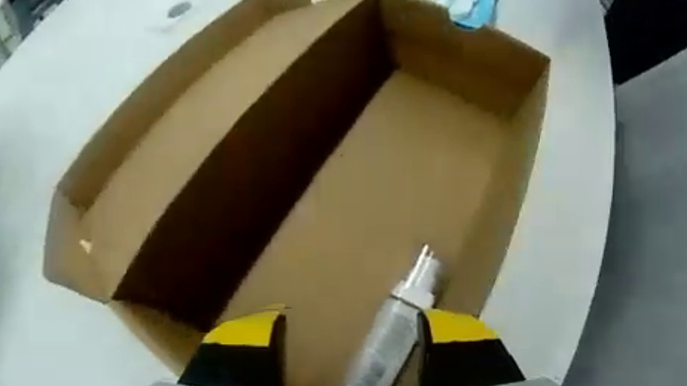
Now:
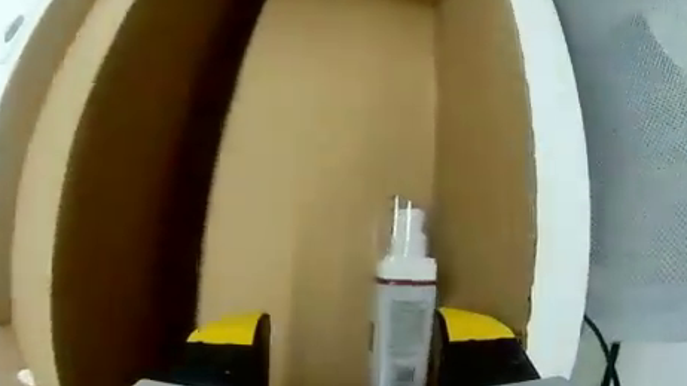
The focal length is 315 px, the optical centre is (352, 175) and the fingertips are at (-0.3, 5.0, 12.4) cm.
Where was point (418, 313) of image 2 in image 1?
[406, 328]
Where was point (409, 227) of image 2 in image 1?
[425, 269]
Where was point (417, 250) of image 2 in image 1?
[424, 285]
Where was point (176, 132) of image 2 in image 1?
[292, 151]
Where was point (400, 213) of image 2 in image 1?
[424, 257]
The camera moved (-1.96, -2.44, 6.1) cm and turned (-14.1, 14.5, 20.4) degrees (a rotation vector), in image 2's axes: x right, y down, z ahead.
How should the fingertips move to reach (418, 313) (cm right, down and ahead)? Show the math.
Same point in image 1: (406, 328)
Lens distortion: large, but it has little effect on this depth
With the camera's turn undone = (406, 328) rotated by (14.1, -14.5, -20.4) degrees = (358, 228)
Disparity in y = 228 - 313 = -85 px
Pixels from centre = 228 - 175 = 53 px
Depth = (focal length · move down - pixels from centre · move ahead) / disparity = (315 · (-2.44) - 53 · 6.1) / (-85) = (-768.6 - 323.3) / (-85) = -1091.9 / (-85) = 12.8 cm
Right of the camera ≈ 2.9 cm
Down from the camera ≈ 6.2 cm
Offset = (right, down, depth) - fingertips = (2.9, 6.2, 12.8) - (-0.3, 5.0, 12.4) = (3.2, 1.2, 0.4) cm
Between the fingers? maybe
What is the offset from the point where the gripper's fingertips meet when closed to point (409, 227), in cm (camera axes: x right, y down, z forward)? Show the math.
Same point in image 1: (425, 269)
Lens distortion: small
With the camera's turn undone = (425, 269) rotated by (14.1, -14.5, -20.4) degrees = (357, 173)
Disparity in y = 173 - 227 = -54 px
Pixels from centre = 173 - 175 = -2 px
Depth = (focal length · move down - pixels from centre · move ahead) / disparity = (315 · (-2.44) - (-2) · 6.1) / (-54) = (-768.6 - (-12.2)) / (-54) = -756.4 / (-54) = 14.0 cm
Right of the camera = (x - centre x) · depth / focal length = (409 - 352) · 14.0 / 315 = 2.5 cm
Down from the camera = (y - centre y) · depth / focal length = (227 - 175) · 14.0 / 315 = 2.3 cm
Offset = (right, down, depth) - fingertips = (2.5, 2.3, 14.0) - (-0.3, 5.0, 12.4) = (2.8, -2.7, 1.6) cm
Between the fingers? no
